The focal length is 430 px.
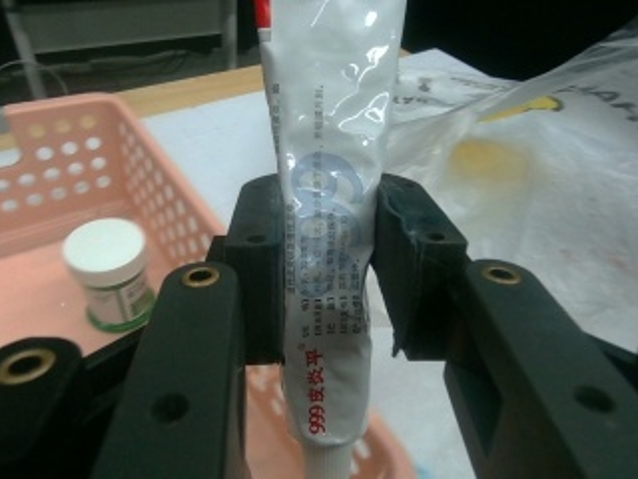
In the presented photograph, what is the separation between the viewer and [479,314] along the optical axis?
2.54 inches

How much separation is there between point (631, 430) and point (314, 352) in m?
0.064

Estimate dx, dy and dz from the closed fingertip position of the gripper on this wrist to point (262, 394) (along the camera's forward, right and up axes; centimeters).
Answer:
(11.0, -3.0, -8.3)

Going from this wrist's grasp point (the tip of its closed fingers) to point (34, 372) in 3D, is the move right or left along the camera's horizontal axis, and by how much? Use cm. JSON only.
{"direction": "left", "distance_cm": 3.9}

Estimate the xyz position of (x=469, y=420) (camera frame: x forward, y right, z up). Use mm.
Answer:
(71, 24, -29)

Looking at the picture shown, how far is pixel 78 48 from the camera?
4.865 feet

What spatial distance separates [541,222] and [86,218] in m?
0.365

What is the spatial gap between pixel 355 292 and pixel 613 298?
0.307 meters

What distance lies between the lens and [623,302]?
32.2cm

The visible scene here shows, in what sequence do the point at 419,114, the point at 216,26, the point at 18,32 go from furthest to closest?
the point at 216,26 → the point at 18,32 → the point at 419,114

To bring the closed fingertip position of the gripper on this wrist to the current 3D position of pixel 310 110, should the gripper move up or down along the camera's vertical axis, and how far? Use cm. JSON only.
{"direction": "up", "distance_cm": 2.0}

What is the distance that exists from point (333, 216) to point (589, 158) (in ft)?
1.578

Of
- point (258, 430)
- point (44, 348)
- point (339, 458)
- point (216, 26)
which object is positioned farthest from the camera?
point (216, 26)

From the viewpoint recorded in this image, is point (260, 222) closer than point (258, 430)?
Yes

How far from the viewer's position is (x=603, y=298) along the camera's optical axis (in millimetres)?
323

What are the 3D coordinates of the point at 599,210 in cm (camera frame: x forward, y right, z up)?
(40.2, 25.6, 2.6)

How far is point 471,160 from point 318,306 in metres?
0.375

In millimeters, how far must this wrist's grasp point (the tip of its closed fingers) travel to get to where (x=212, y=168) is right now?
285

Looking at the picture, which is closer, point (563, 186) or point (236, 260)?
point (236, 260)

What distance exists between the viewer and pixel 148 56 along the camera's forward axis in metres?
1.654

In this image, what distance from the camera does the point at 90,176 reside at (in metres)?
0.297

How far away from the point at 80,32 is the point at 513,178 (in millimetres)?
1576

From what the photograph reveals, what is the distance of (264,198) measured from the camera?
0.092 metres

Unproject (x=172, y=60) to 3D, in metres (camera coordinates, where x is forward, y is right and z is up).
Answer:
(1.718, -0.591, 0.718)

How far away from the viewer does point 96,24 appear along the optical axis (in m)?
1.463

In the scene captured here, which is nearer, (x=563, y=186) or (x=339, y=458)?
(x=339, y=458)

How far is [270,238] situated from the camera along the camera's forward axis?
7.8 centimetres
